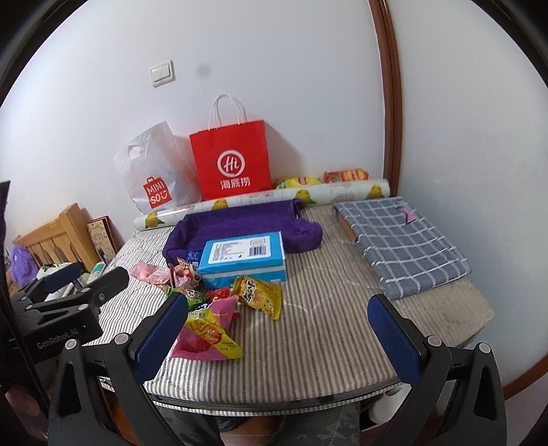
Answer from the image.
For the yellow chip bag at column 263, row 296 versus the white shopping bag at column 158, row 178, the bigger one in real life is the white shopping bag.
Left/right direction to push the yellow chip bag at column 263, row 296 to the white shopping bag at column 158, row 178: left.
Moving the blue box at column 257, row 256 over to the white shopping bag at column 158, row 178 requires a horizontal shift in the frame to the left.
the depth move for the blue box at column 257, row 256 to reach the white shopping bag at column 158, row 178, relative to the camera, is farther
